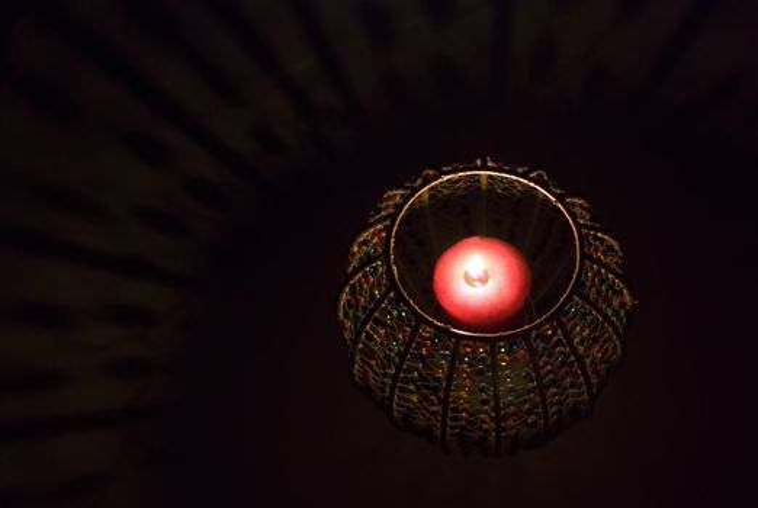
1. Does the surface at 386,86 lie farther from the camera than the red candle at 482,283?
yes
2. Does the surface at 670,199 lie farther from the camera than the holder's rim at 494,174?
yes
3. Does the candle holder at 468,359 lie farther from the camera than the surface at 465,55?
no
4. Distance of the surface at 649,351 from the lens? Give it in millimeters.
551 millimeters
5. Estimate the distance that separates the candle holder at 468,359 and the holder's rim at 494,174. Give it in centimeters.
8 centimeters
